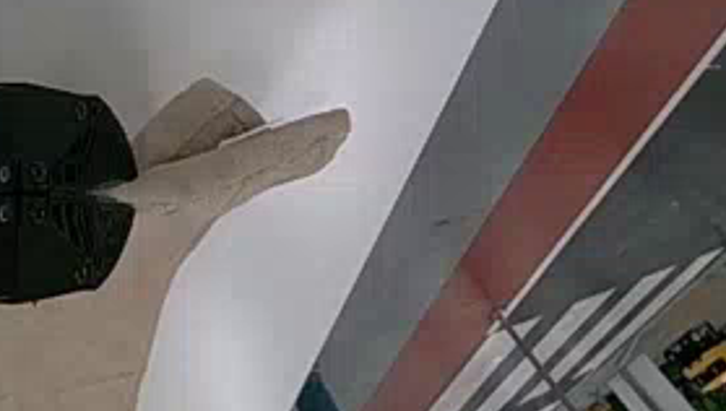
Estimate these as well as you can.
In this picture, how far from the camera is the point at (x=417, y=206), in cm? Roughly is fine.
225 cm
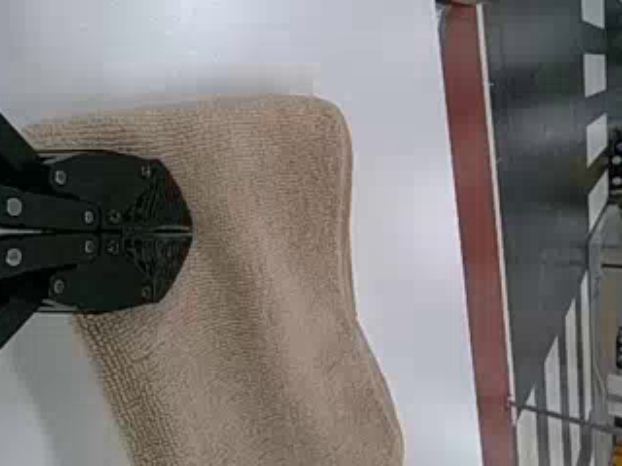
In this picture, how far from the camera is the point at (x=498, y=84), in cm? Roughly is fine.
291 cm
